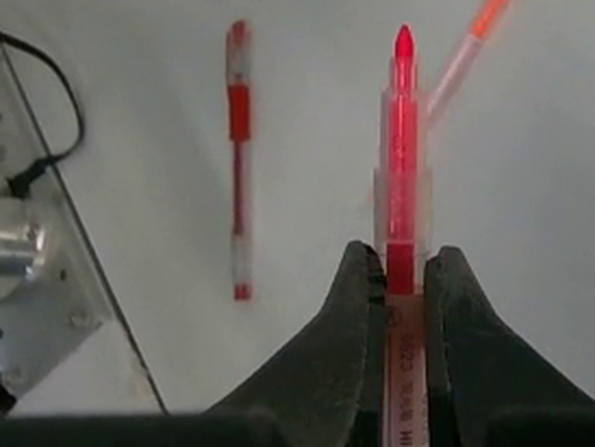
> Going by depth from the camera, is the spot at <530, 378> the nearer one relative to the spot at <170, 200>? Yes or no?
Yes
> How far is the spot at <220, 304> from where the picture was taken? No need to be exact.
~461 mm
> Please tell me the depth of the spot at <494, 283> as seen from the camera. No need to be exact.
~376 mm
